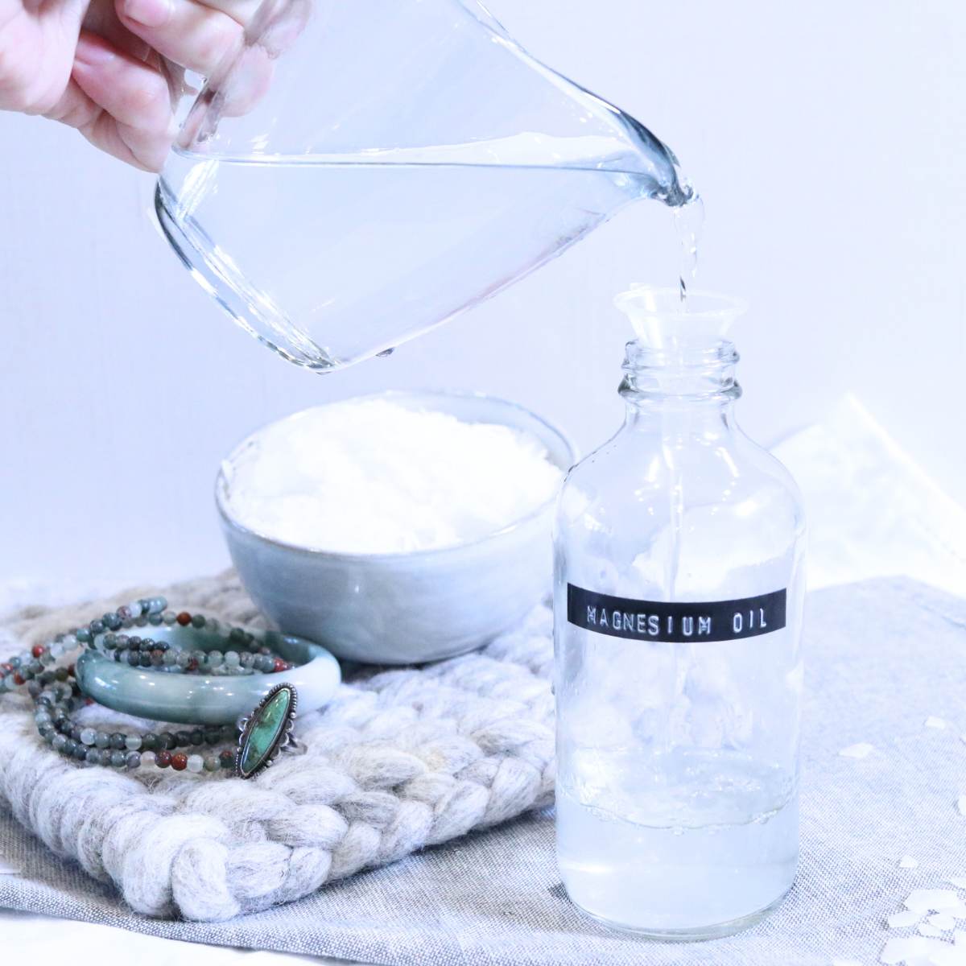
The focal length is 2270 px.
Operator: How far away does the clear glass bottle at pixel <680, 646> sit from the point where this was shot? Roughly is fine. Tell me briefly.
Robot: 61 centimeters or so.
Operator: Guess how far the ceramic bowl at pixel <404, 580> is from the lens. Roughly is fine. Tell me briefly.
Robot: Roughly 70 centimeters from the viewpoint.
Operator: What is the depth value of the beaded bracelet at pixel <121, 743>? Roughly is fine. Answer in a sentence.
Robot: It's 66 centimeters away.
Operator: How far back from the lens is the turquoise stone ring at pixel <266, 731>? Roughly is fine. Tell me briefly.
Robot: About 64 centimeters.
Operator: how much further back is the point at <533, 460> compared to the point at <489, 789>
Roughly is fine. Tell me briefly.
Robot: Estimated 12 centimeters.
